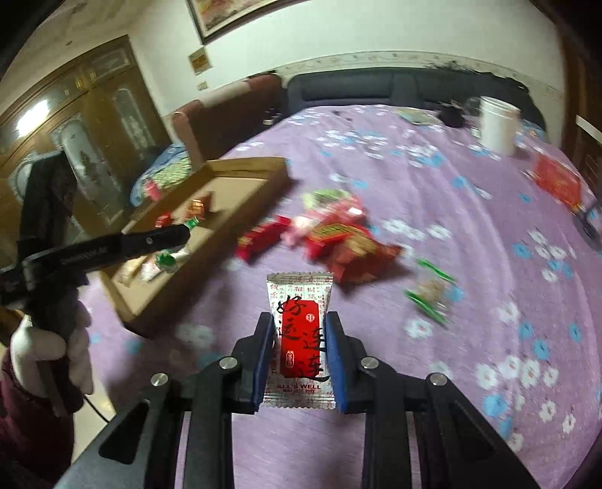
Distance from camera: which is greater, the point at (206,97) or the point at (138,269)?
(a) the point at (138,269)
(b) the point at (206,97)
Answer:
(b) the point at (206,97)
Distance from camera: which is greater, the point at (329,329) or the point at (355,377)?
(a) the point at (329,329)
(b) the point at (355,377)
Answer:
(a) the point at (329,329)
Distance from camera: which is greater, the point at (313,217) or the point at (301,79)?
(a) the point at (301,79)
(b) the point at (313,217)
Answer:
(a) the point at (301,79)
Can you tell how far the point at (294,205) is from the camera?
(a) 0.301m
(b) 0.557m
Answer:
(a) 0.301m
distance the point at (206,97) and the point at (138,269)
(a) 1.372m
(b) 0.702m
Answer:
(a) 1.372m
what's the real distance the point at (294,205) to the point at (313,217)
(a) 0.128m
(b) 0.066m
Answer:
(b) 0.066m
